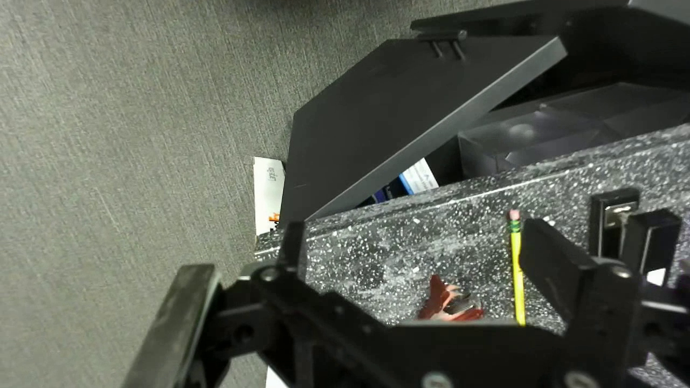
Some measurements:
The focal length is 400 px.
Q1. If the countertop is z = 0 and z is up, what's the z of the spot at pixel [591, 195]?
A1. 0.0 cm.

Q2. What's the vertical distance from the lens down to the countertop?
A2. 29.8 cm.

